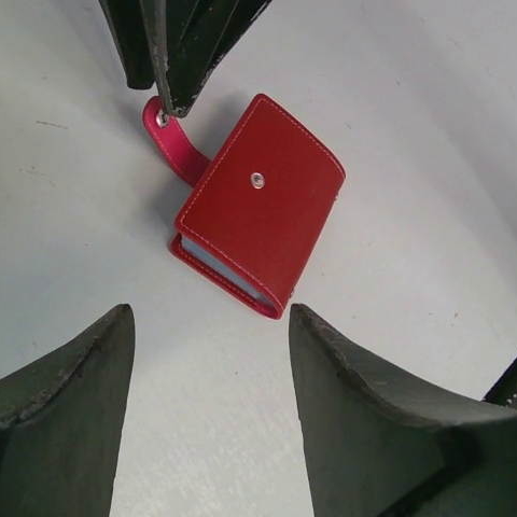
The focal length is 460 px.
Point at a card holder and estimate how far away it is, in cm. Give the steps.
Position in the image: (252, 215)
Edges: (144, 124), (316, 241)
Apparent span = √((316 - 144)² + (241 - 124)²) = 208 px
Actual span ≈ 11.4 cm
Depth = focal length × actual span / apparent span = 460 × 11.4 / 208 = 25.2 cm
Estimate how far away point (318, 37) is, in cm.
33.8
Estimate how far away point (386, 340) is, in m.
0.292
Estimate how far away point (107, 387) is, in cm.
10.9
